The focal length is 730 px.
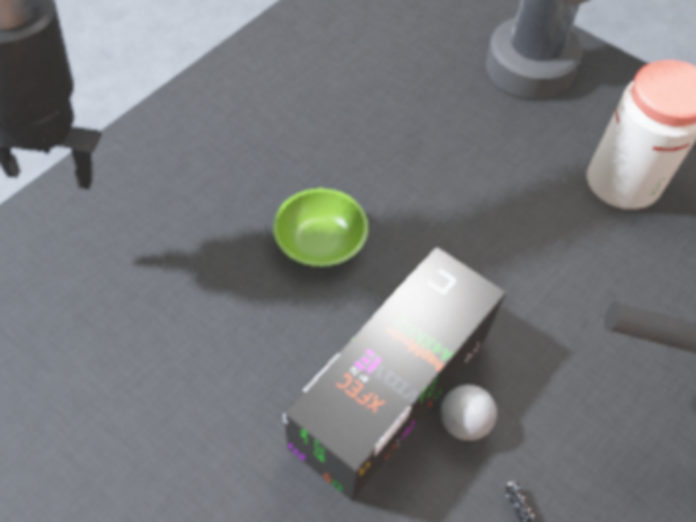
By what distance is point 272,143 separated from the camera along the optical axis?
0.757m

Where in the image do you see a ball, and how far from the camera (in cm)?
[468, 413], 55.7 cm

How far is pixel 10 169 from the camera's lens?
0.574 meters

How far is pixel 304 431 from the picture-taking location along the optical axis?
51.0 centimetres

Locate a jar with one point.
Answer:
(652,133)

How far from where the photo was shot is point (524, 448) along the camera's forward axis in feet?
1.922

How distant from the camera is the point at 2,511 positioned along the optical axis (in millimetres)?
539

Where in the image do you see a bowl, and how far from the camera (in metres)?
(321, 227), 0.695 metres

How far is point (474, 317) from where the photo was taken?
0.562 m

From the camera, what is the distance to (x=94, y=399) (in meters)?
0.594

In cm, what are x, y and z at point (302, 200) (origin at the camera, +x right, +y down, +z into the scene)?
(-4.4, -5.6, 69.4)

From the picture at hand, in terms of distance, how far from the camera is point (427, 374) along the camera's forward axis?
0.534 metres
